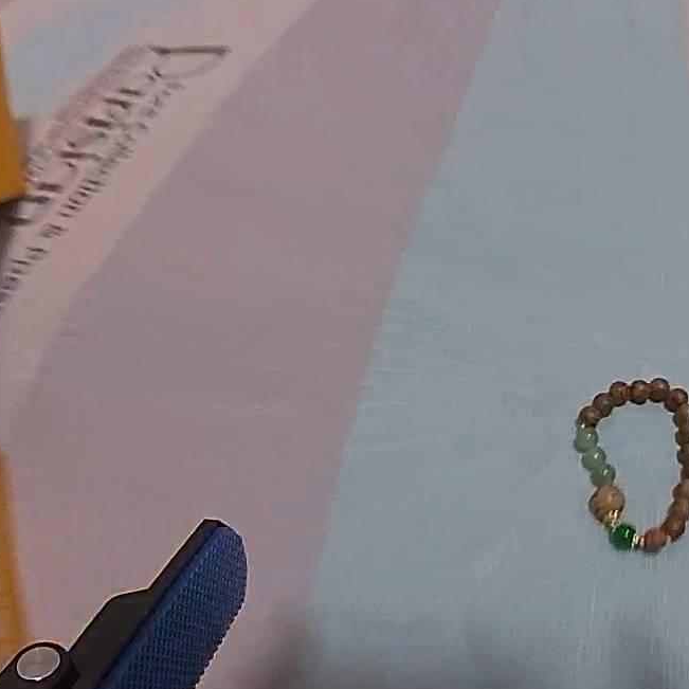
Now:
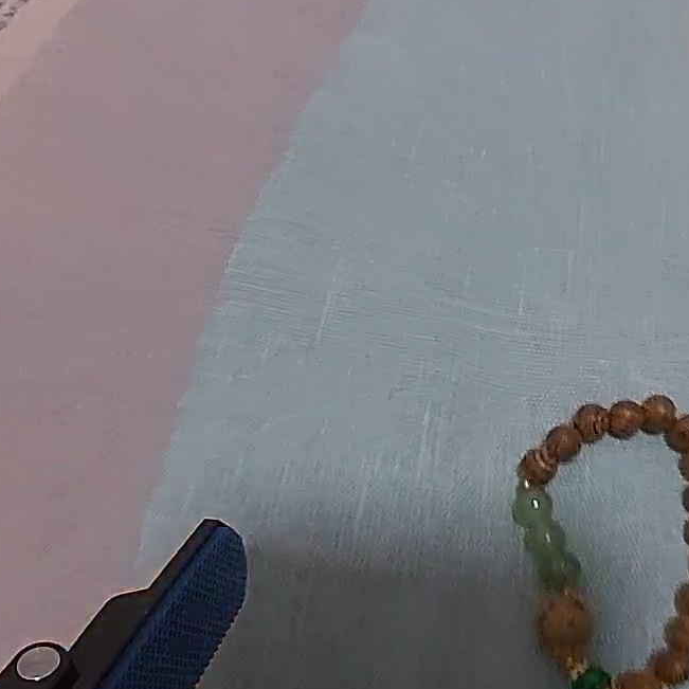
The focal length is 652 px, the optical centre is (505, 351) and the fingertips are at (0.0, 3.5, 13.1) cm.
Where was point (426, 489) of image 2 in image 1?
[522, 431]
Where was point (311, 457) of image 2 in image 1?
[452, 414]
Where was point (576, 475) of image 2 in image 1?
[611, 422]
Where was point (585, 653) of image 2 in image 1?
[620, 516]
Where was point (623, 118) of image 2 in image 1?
[640, 209]
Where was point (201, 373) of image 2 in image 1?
[376, 366]
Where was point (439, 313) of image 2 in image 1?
[527, 334]
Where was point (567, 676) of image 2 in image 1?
[608, 528]
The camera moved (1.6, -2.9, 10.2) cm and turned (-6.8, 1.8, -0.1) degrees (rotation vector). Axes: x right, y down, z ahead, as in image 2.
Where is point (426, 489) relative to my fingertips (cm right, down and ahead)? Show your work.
Same point in image 1: (522, 431)
Lens distortion: small
Corrected for the turn = (522, 431) rotated by (6.8, -1.8, 0.1) degrees = (501, 353)
Shift in y = 353 - 489 = -136 px
Pixels from centre = 353 - 351 = 2 px
Depth = (focal length * move down - pixels from centre * move ahead) / shift = (652 * (-2.9) - 2 * 10.2) / (-136) = (-1890.8 - 20.4) / (-136) = -1911.2 / (-136) = 14.1 cm
Right of the camera = (x - centre x) * depth / focal length = (426 - 505) * 14.1 / 652 = -1.7 cm
Down from the camera = (y - centre y) * depth / focal length = (489 - 351) * 14.1 / 652 = 3.0 cm
From the fingertips = (right, down, depth) - fingertips = (-1.7, 3.0, 14.1) - (0.0, 3.5, 13.1) = (-1.7, -0.5, 1.0) cm
Would the fingertips close on that exact spot? maybe
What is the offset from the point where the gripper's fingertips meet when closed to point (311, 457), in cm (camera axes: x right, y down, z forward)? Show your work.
Same point in image 1: (452, 414)
Lens distortion: small
Corrected for the turn = (452, 414) rotated by (6.8, -1.8, 0.1) degrees = (432, 336)
Shift in x = 432 - 311 = 121 px
Pixels from centre = 432 - 505 = -73 px
Depth = (focal length * move right - pixels from centre * move ahead) / shift = (652 * 1.6 - (-73) * 10.2) / 121 = (1043.2 - (-744.6)) / 121 = 1787.8 / 121 = 14.8 cm
Right of the camera: about -4.6 cm
Down from the camera: about 2.5 cm
From the fingertips = (right, down, depth) - fingertips = (-4.6, 2.5, 14.8) - (0.0, 3.5, 13.1) = (-4.6, -1.0, 1.7) cm
Would the fingertips close on that exact spot? no
